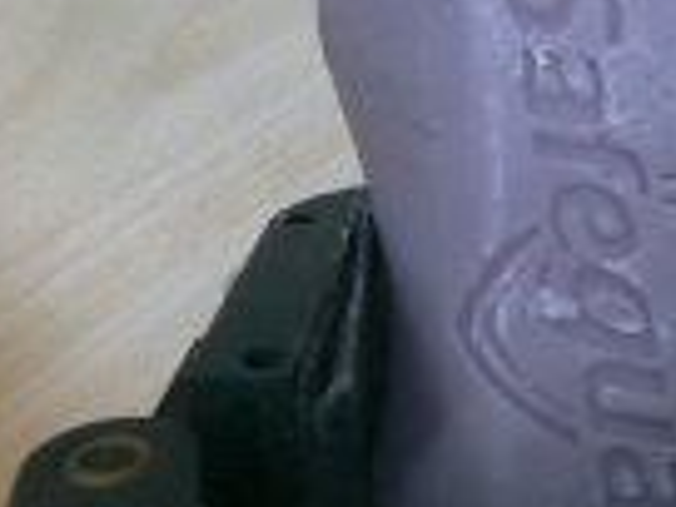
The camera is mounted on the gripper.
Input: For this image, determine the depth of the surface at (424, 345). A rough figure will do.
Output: 8 cm
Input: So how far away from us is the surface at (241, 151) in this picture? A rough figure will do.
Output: 20 cm
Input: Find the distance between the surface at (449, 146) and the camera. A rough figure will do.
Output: 8 cm
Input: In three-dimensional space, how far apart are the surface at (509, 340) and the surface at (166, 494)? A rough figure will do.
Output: 3 cm
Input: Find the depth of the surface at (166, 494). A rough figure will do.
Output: 7 cm
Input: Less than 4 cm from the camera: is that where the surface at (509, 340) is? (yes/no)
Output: No
